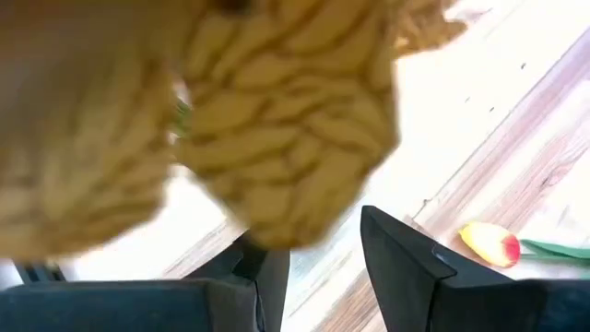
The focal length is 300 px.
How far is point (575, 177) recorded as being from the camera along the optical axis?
0.969 feet

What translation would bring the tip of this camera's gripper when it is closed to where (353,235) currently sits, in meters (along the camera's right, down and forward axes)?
(0.044, 0.046, 0.183)

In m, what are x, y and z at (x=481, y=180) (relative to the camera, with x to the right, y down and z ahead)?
(0.188, 0.012, 0.303)

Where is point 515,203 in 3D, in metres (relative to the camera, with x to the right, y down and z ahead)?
(0.214, 0.034, 0.291)

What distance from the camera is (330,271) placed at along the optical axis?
0.282 m

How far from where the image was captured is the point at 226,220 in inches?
12.15

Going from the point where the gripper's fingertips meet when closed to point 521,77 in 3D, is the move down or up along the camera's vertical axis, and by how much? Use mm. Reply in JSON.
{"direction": "up", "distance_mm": 126}

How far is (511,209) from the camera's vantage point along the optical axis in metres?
0.289

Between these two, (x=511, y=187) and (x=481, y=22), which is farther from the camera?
(x=481, y=22)

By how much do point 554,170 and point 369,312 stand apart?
23.7 cm

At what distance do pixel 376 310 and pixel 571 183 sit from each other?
232mm

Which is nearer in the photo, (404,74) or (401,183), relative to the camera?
(401,183)

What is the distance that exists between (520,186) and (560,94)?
129mm

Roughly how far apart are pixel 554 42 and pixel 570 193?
0.194 metres

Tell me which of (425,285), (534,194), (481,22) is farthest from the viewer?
(481,22)

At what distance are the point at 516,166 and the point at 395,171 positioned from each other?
12.4cm

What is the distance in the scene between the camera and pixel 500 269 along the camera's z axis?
269 mm

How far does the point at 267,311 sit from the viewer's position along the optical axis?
69 millimetres

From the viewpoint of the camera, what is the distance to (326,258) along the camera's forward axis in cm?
28.7

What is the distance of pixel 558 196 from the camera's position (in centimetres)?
29.0

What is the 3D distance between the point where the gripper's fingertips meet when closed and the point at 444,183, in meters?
0.240

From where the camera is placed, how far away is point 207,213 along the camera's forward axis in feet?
1.029

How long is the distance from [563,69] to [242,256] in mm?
444

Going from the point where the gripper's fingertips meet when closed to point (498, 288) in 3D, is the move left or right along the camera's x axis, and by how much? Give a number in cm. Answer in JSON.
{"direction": "right", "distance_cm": 1.9}

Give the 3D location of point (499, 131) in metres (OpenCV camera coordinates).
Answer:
(0.218, -0.041, 0.321)

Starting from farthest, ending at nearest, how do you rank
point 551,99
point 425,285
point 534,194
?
point 551,99, point 534,194, point 425,285

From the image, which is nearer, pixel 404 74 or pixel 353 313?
pixel 353 313
